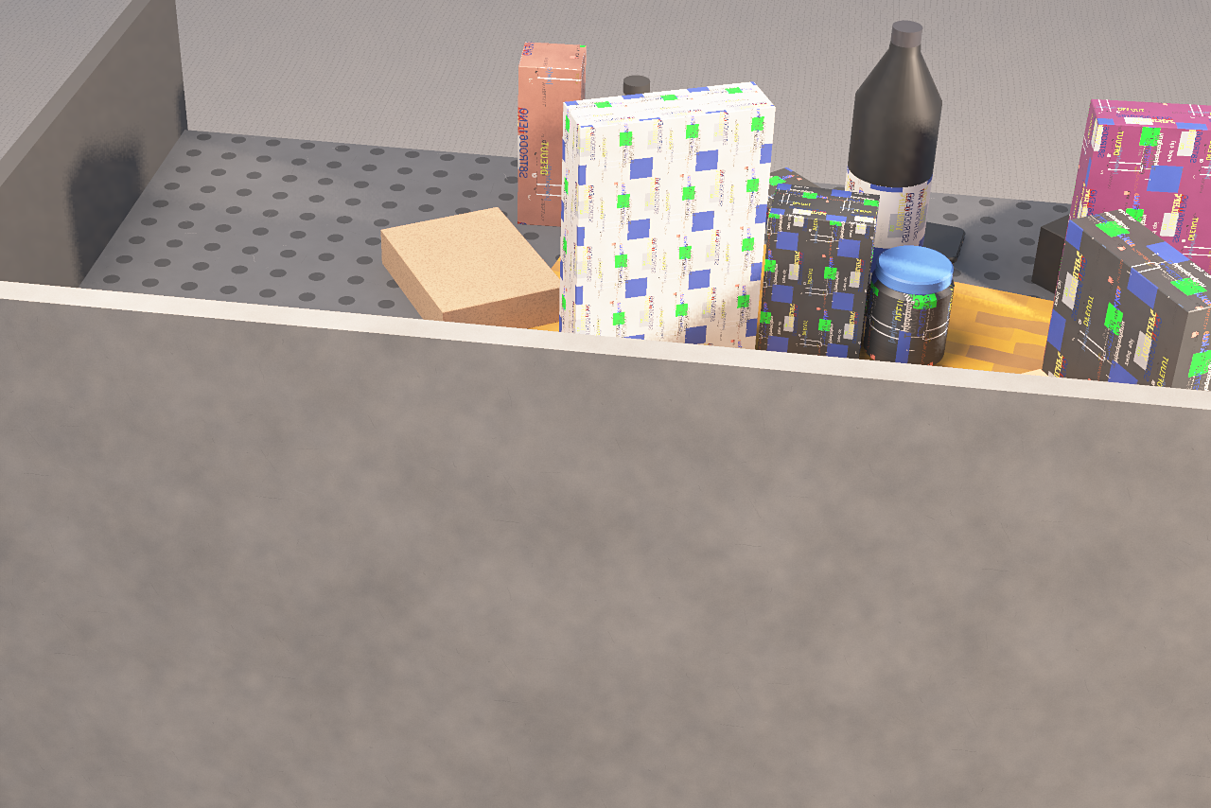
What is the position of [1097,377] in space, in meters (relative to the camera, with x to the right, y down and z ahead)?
(0.456, -0.024, 1.834)

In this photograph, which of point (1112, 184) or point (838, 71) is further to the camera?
point (838, 71)

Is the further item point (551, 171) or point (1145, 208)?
point (551, 171)

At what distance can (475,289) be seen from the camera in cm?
203.4

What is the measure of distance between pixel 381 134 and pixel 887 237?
1.93m

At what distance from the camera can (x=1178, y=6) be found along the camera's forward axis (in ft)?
14.56

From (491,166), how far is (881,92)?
0.56 m

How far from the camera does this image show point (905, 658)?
4.236ft

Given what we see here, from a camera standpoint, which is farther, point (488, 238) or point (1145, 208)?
point (488, 238)

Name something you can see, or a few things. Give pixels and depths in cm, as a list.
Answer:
- jar (909,306): 195.9 cm
- box (665,215): 189.5 cm

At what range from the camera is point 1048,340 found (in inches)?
74.57

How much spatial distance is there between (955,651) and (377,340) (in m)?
0.42

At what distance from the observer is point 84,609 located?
1.36 meters

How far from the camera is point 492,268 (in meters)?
2.07

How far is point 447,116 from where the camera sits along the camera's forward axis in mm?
3870

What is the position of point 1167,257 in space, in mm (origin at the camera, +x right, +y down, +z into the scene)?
(502, -131, 1769)

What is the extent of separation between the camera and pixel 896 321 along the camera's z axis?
6.475 ft

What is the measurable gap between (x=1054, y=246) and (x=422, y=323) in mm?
1092
